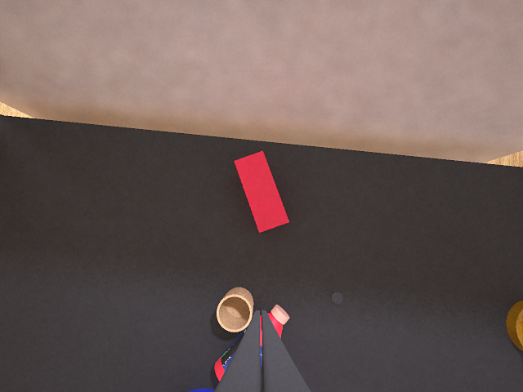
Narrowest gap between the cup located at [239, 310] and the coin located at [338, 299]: 138 mm
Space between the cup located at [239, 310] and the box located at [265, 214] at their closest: 102 mm
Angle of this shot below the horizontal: 82 degrees
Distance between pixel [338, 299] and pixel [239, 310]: 177 mm
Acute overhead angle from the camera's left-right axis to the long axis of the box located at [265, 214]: 70 degrees
